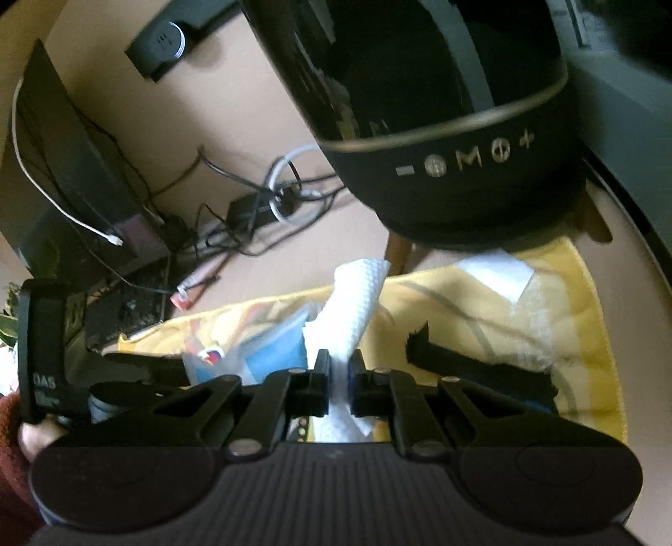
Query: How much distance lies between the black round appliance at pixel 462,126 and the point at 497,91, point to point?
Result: 2.8 centimetres
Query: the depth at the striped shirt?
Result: Striped shirt not visible
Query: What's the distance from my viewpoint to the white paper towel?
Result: 15.2 centimetres
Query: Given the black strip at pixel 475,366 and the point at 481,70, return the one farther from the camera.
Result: The black strip at pixel 475,366
